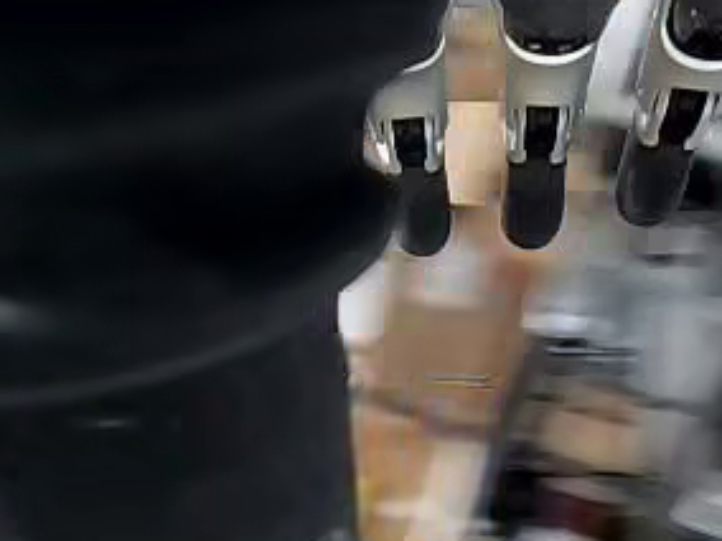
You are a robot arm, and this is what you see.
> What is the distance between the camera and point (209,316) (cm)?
~6.9 centimeters
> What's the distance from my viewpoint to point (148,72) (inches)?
~2.1 inches
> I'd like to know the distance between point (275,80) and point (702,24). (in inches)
~3.4 inches
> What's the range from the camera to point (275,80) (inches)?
~2.2 inches
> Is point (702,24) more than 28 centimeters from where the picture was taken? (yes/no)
No
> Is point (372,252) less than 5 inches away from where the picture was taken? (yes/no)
Yes
